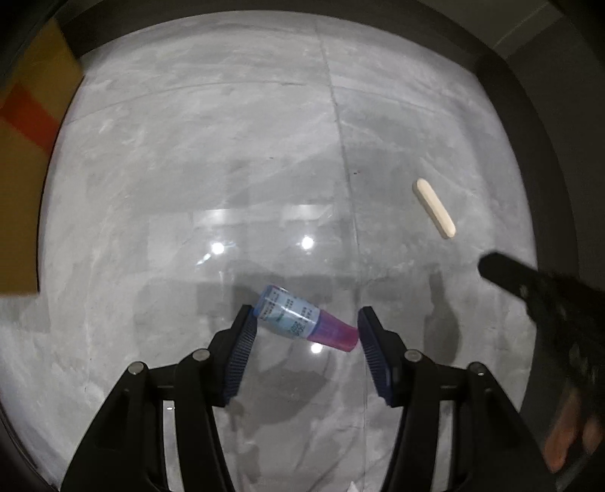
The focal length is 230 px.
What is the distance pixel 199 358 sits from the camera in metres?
0.072

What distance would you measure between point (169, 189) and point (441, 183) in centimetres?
24.0

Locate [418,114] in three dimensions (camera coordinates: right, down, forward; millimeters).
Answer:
(125, -150, 204)

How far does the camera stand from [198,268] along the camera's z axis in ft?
0.464

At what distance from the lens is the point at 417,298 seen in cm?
17.5

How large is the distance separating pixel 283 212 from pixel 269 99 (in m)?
0.103

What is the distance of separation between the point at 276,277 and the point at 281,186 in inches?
2.50

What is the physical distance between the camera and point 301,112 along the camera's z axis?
171 mm

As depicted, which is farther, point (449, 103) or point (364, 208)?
point (449, 103)

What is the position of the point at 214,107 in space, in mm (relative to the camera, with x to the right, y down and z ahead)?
(-76, -118, 156)

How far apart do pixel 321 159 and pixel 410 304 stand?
5.32 inches

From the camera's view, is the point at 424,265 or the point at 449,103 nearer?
the point at 424,265

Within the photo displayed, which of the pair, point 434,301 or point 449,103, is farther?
point 449,103

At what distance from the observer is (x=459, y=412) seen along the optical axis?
5.3 centimetres

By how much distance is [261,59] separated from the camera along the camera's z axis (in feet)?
0.560

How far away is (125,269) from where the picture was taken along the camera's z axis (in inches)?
5.05

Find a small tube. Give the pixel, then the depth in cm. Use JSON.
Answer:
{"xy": [303, 322], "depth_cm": 11.9}

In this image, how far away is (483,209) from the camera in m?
0.210
